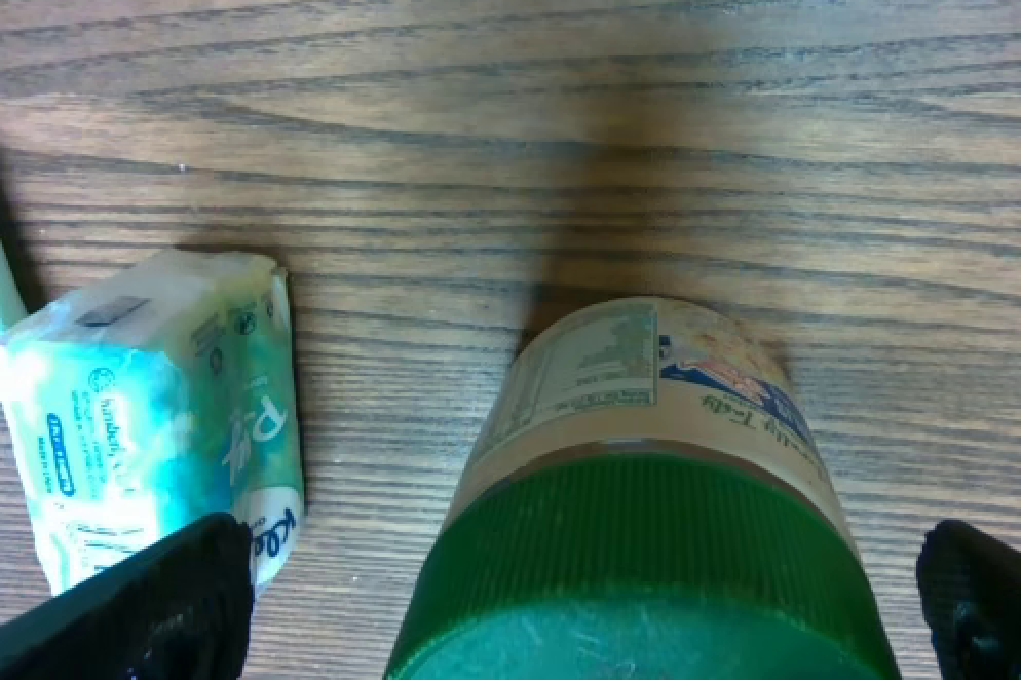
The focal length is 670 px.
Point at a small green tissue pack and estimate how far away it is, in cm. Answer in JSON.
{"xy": [148, 401], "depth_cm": 10.5}
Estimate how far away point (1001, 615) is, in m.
0.076
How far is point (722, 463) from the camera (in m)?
0.086
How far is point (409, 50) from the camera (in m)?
0.129
